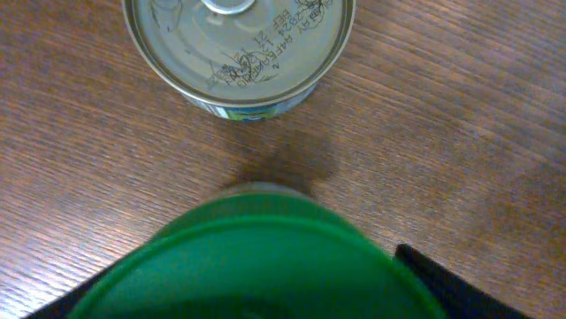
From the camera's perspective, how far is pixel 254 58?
9.7cm

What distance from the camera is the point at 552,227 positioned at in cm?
13.8

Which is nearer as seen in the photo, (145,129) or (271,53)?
(271,53)

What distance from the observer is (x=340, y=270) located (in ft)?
0.20

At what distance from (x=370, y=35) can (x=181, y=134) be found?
98mm

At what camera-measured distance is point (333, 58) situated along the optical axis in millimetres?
97

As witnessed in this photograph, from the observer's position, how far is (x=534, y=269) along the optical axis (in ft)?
0.45

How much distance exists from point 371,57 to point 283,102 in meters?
0.06

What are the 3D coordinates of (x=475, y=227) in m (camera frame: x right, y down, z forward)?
(0.091, 0.032, 0.135)

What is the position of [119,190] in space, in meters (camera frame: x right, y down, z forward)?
(-0.071, 0.013, 0.123)

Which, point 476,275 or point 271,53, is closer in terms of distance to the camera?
point 271,53

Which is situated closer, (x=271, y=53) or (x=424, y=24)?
(x=271, y=53)

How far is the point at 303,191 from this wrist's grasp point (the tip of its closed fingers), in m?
0.04

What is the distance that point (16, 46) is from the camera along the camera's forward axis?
0.12m

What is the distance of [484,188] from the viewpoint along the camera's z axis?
5.36 inches

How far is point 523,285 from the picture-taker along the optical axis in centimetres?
13.6

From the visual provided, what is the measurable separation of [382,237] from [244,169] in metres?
0.07

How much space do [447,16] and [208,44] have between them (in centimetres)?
11.8

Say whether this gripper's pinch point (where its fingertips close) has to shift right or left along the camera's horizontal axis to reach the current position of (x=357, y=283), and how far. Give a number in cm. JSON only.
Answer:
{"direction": "right", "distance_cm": 1.7}

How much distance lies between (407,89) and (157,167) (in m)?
0.12

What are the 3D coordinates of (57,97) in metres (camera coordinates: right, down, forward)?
(-0.098, -0.027, 0.123)

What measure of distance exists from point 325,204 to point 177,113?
7.7cm

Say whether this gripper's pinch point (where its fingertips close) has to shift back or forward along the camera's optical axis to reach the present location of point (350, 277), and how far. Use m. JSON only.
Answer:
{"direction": "back", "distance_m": 0.034}

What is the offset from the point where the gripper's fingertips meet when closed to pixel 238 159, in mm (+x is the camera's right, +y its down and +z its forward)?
(-19, -34, 33)

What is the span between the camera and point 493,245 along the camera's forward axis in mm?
135
